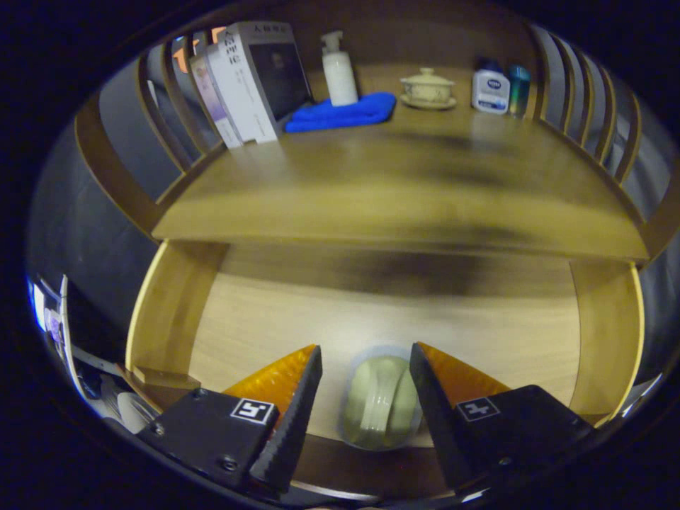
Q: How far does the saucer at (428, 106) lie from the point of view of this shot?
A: 0.243 m
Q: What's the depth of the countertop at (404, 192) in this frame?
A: 0.151 m
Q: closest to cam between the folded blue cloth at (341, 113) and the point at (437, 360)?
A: The point at (437, 360)
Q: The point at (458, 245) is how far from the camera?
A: 0.119 m
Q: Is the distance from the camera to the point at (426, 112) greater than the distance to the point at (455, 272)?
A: Yes
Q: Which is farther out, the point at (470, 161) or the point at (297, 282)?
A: The point at (297, 282)
